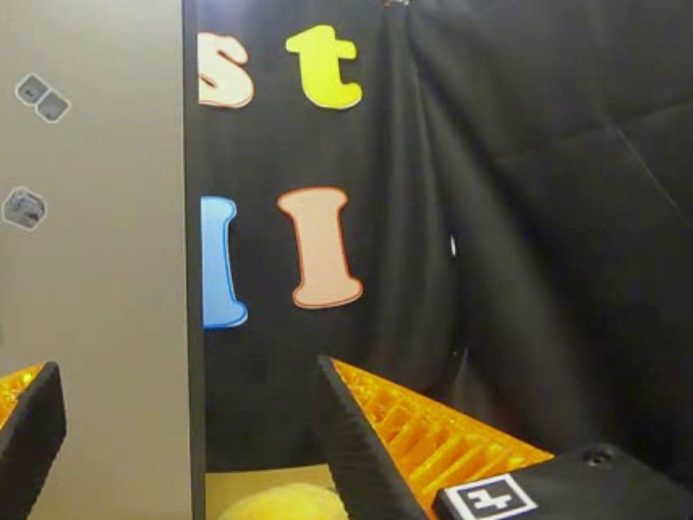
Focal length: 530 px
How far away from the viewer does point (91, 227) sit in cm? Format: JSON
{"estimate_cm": 46.3}
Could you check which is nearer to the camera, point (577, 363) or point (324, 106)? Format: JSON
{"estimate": "point (577, 363)"}
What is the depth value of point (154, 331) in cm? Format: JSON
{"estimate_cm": 49.2}
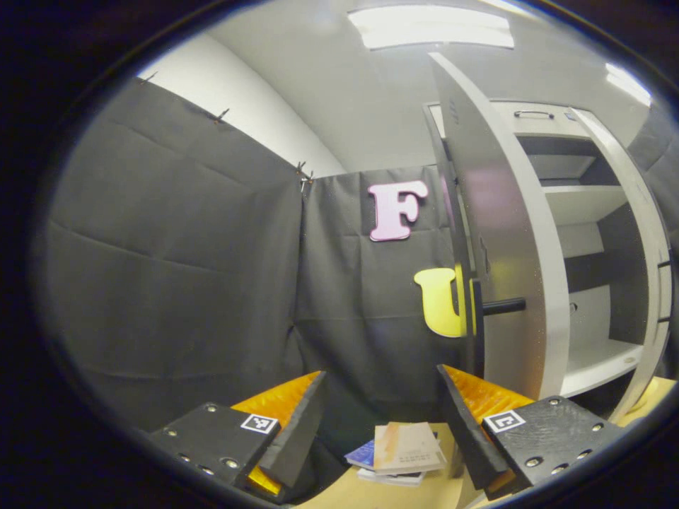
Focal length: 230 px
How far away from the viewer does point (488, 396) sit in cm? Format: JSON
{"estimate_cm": 7.1}
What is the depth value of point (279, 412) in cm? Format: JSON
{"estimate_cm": 7.9}
